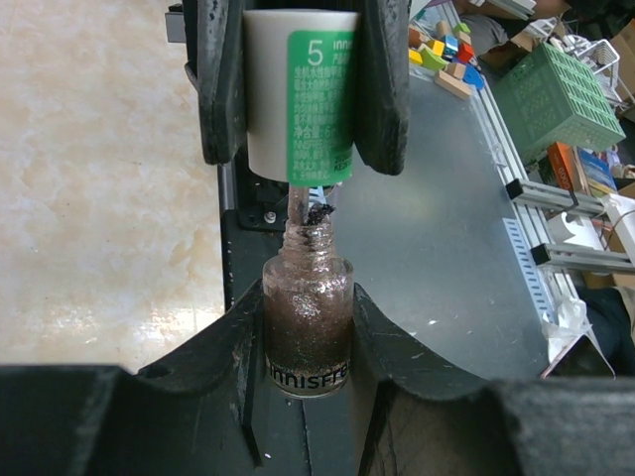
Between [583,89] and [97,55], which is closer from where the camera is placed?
[97,55]

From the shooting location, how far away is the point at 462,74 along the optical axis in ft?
2.807

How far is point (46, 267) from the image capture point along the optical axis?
1.136ft

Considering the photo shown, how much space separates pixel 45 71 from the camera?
0.426 meters

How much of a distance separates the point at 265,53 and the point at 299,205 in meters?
0.035

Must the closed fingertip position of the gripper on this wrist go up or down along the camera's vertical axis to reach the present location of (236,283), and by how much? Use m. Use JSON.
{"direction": "down", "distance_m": 0.025}

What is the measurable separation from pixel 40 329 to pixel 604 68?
3211 millimetres

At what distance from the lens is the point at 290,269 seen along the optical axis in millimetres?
105

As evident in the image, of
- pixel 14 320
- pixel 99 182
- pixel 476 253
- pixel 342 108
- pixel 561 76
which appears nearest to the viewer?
pixel 342 108

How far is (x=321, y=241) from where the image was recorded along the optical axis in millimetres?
104

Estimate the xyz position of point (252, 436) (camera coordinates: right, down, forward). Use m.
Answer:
(-0.014, 0.042, 0.091)

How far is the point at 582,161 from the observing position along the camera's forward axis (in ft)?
4.581

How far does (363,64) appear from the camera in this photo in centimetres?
7.9

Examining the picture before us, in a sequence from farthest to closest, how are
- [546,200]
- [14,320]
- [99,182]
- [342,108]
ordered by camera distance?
[546,200] → [99,182] → [14,320] → [342,108]

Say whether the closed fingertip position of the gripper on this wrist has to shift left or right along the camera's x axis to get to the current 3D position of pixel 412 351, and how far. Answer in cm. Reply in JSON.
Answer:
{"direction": "right", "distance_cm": 2.3}

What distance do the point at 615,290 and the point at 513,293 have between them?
0.485 m

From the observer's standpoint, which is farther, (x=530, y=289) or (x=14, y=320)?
(x=530, y=289)

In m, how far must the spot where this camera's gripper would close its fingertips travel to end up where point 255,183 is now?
0.344

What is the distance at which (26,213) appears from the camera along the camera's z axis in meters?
0.357

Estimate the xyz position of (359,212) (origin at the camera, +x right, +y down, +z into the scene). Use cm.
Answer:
(5.4, -3.3, 55.4)

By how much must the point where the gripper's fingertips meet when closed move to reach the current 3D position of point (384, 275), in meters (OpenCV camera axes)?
(0.085, 0.026, 0.376)

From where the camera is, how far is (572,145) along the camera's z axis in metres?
1.467

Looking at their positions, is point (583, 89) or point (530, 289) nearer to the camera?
point (530, 289)

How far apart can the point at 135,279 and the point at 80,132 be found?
163mm

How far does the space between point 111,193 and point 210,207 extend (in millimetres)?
97

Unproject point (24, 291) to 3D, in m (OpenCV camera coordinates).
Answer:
(-0.232, 0.042, 0.331)
